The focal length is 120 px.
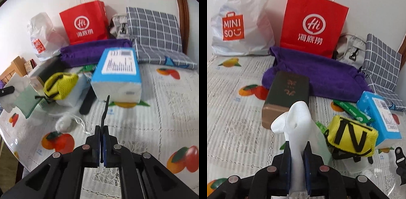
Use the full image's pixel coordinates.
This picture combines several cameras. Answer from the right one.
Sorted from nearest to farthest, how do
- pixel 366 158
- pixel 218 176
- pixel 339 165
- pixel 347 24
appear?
pixel 218 176
pixel 339 165
pixel 366 158
pixel 347 24

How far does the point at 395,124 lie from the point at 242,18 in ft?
1.780

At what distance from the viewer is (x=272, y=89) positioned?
0.746 ft

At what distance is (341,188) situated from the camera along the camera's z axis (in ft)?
0.173

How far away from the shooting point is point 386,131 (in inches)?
9.58

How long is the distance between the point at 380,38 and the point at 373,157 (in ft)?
2.132

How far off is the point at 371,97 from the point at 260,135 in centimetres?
30.6

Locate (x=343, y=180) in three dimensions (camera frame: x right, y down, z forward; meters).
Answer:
(0.025, 0.051, 0.065)

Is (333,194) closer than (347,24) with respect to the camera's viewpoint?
Yes

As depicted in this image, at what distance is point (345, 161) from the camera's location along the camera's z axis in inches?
8.85

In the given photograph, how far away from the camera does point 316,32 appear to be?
1.412ft

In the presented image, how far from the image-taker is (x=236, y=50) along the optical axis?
377mm

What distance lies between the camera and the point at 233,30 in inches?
12.12

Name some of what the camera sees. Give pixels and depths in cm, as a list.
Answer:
- white plastic bag (238, 23): 29.3 cm
- purple towel (319, 74): 43.3 cm
- white soft glove (296, 122): 12.1 cm
- dark tin box (286, 92): 22.8 cm
- blue tissue pack (379, 114): 27.9 cm
- checked cushion (381, 62): 46.6 cm

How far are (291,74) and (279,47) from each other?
0.730 feet

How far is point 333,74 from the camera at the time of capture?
46.3cm

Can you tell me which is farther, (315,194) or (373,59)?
(373,59)

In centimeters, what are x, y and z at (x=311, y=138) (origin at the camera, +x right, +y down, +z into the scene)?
(0.5, 3.9, 12.2)
